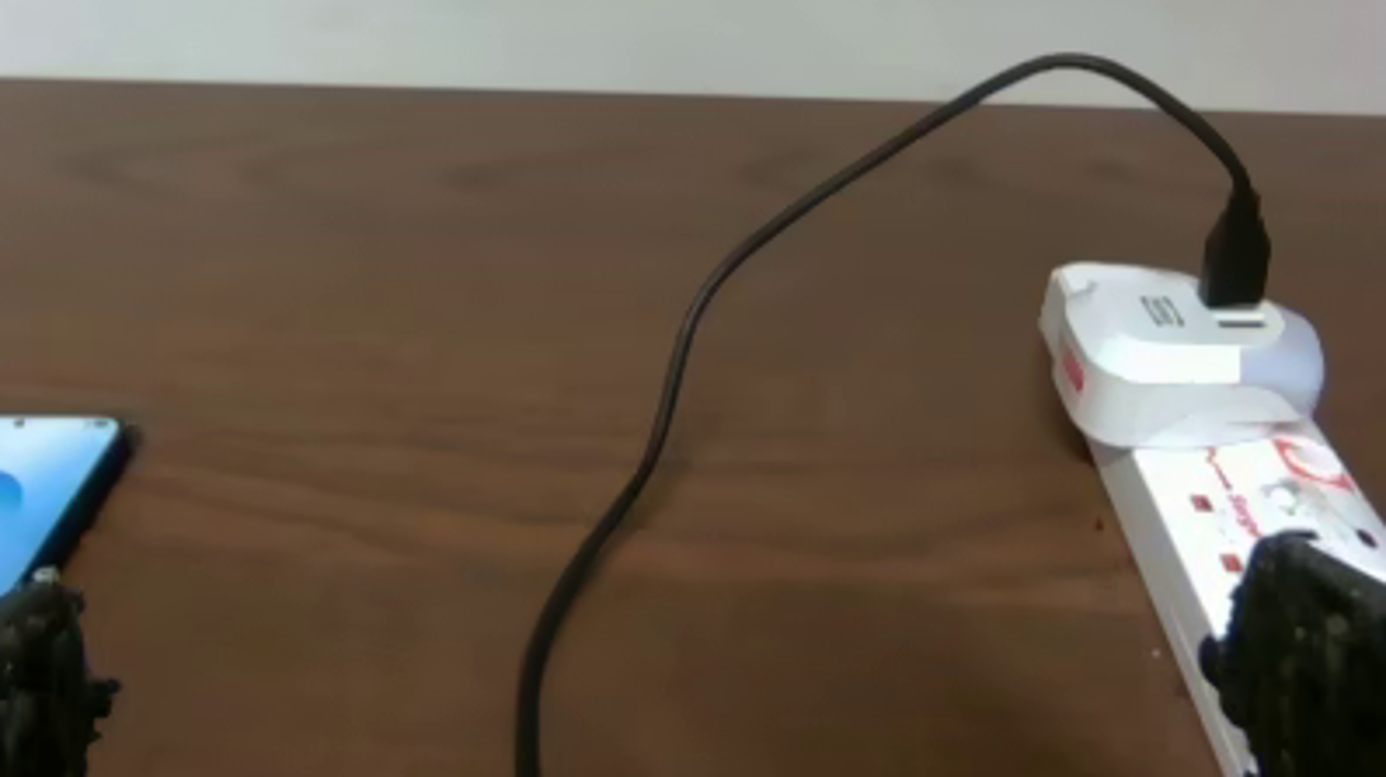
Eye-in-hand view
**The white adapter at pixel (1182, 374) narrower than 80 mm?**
Yes.

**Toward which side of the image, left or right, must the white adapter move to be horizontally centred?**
Left.

